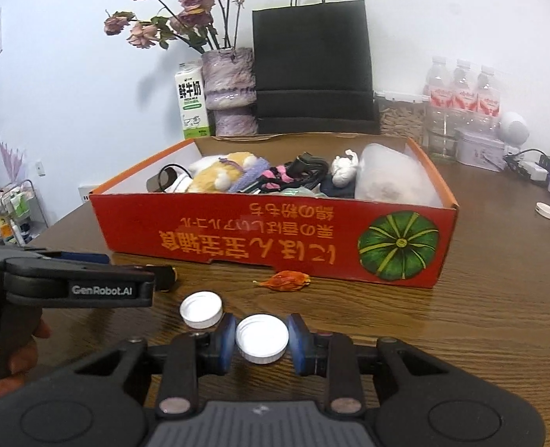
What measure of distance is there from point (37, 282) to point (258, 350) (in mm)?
108

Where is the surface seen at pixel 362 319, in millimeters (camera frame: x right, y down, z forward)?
(60, 64, 184)

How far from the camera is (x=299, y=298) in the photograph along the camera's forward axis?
208 millimetres

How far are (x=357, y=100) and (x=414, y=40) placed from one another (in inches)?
9.28

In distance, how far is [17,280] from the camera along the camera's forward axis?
94 millimetres

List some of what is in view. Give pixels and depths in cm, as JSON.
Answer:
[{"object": "table", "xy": [496, 301], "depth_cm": 17.8}, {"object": "cardboard box", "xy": [261, 239], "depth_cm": 21.9}, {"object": "white bottle cap", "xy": [262, 339], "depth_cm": 11.7}]

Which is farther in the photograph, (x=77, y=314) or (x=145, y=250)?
(x=145, y=250)

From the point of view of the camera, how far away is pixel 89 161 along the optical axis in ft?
3.400

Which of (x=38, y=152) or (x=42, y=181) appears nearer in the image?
(x=38, y=152)

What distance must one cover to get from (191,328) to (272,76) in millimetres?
552

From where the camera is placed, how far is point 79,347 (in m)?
0.170

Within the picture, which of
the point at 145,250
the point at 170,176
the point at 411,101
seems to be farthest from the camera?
the point at 411,101

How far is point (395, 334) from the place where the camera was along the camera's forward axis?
0.169 meters

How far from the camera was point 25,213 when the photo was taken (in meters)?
1.219

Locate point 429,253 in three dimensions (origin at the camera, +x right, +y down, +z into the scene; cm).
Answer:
(11.0, 1.9, 18.5)

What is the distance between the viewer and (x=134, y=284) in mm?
137

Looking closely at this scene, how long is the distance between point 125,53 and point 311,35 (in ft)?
2.121

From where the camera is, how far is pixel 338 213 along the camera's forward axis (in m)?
0.190
